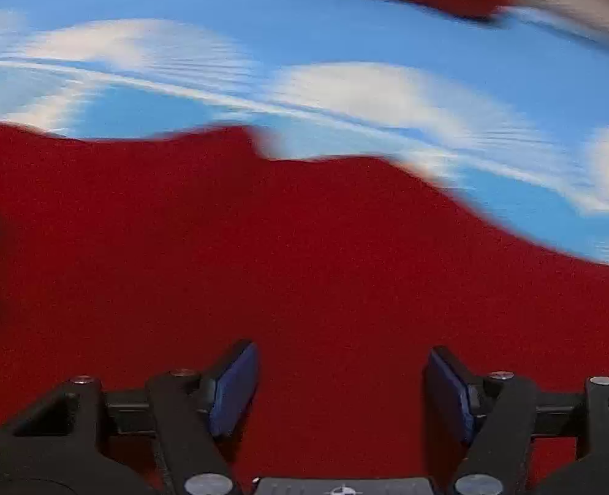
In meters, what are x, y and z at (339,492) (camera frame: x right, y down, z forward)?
(0.004, 0.034, 0.057)

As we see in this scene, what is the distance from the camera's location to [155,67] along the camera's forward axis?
1.263 feet

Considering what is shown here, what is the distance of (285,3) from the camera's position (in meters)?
0.565

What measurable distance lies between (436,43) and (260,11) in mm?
230

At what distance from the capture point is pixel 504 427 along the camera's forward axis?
0.237 ft

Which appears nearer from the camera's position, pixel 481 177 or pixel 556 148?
pixel 481 177

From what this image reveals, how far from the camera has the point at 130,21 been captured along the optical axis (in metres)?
0.469

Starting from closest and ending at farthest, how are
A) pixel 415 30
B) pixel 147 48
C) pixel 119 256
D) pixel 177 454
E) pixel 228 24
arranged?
pixel 177 454, pixel 119 256, pixel 147 48, pixel 228 24, pixel 415 30

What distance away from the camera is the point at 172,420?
3.09 inches

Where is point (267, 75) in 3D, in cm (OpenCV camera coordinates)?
(-3.5, -15.5, 39.5)

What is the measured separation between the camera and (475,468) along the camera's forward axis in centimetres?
6.0

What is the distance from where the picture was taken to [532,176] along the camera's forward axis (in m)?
0.339

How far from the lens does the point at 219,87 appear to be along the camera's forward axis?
37.0 centimetres

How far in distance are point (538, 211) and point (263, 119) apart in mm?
218

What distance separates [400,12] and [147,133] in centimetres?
47.3

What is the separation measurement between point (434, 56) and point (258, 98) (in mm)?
255

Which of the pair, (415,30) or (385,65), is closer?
(385,65)

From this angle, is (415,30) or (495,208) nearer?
(495,208)

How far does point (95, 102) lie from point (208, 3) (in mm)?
284

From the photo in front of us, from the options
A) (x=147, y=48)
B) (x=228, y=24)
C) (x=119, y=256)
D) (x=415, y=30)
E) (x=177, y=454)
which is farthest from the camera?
(x=415, y=30)

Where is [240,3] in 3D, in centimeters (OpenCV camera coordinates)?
(-8.9, -31.7, 54.0)

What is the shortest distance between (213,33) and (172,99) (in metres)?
0.157

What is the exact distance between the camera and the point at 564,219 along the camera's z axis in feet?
0.995
